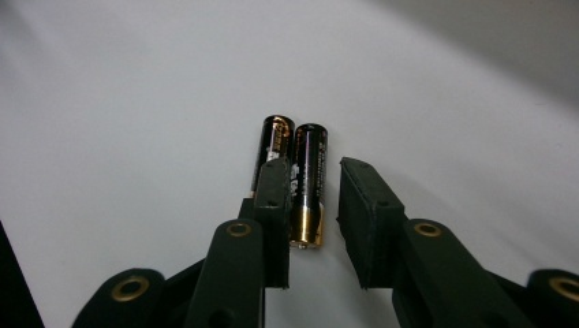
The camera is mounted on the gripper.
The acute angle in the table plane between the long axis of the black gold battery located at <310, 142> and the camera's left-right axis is 87 degrees.
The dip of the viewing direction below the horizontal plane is 65 degrees.
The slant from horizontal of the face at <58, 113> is 0 degrees.
